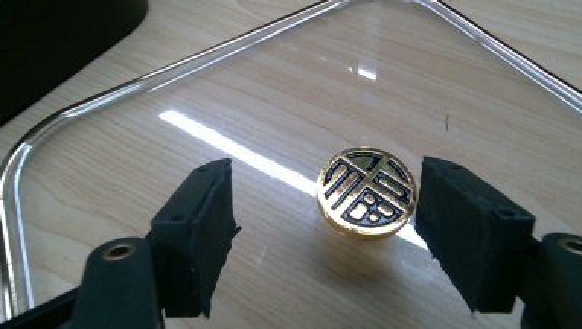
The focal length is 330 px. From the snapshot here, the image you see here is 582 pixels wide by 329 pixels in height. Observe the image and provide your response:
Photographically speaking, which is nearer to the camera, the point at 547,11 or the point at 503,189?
the point at 503,189

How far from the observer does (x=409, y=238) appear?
0.130m

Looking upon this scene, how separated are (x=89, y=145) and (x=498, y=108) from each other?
20.4 centimetres

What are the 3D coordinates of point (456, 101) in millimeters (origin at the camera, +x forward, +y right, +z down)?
(165, 84, -32)

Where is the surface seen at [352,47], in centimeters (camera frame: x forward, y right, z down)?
(19.0, 3.6, -6.8)

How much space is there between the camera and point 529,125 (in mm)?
154

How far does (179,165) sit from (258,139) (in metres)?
0.039

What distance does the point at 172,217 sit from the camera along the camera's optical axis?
6.8 centimetres

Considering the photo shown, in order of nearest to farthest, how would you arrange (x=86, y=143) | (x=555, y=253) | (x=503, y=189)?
(x=555, y=253) → (x=503, y=189) → (x=86, y=143)

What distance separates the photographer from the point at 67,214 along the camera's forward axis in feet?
0.477

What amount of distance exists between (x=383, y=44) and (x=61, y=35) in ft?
0.581

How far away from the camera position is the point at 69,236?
0.458 feet

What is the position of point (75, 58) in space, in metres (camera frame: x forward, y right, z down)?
(0.189, -0.123, -0.060)

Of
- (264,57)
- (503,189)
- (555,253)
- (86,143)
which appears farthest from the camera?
(264,57)

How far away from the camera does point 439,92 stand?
0.553 feet

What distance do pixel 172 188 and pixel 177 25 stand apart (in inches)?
4.78

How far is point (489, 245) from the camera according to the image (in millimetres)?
67

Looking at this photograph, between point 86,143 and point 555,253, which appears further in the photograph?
point 86,143

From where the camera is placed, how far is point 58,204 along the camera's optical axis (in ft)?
0.486

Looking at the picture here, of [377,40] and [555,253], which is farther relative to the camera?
[377,40]

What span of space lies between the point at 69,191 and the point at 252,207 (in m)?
0.085

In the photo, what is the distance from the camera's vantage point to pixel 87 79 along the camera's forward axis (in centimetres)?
19.0

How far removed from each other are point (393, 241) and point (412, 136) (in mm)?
53
